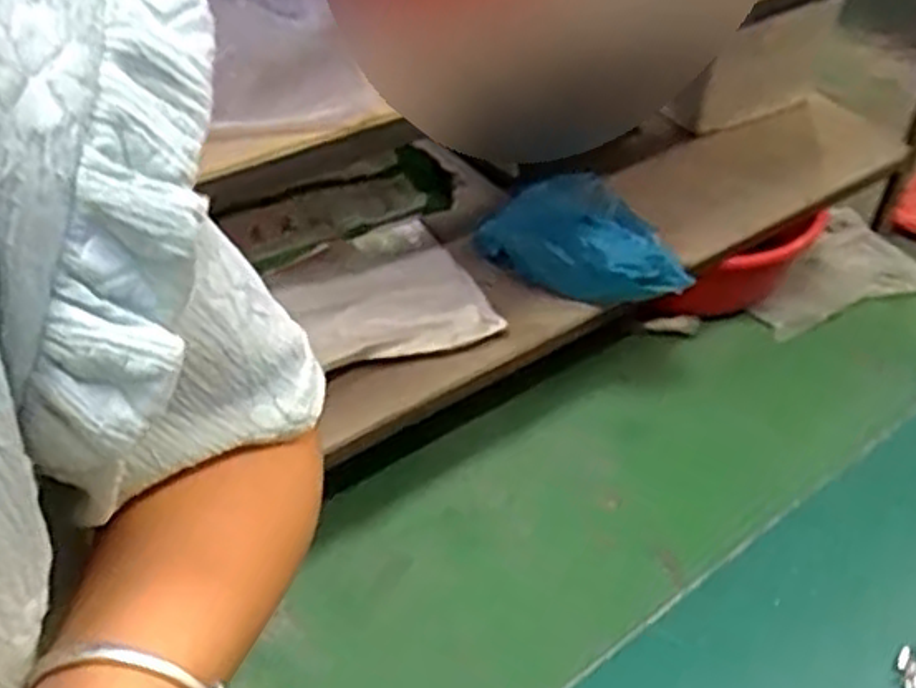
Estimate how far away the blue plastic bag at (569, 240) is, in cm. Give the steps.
Edges: (473, 246), (667, 247)
Actual size ≈ 26.9 cm
Size in pixels = √((667 − 473)² + (247 − 246)²) = 194 px
Focal length ≈ 940 px
Distance = focal length × actual size ÷ size in pixels = 940 × 26.9 ÷ 194 = 130.3 cm
